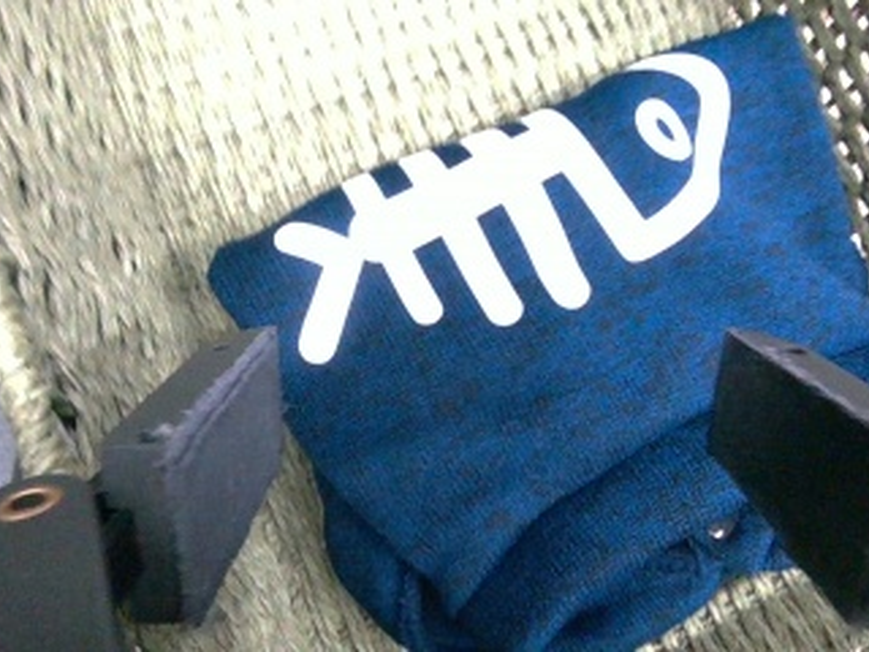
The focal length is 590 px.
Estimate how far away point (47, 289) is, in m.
0.110
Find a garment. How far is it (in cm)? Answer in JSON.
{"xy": [503, 292], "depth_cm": 16.3}
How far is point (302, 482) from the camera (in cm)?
20.5
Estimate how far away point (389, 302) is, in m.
0.164
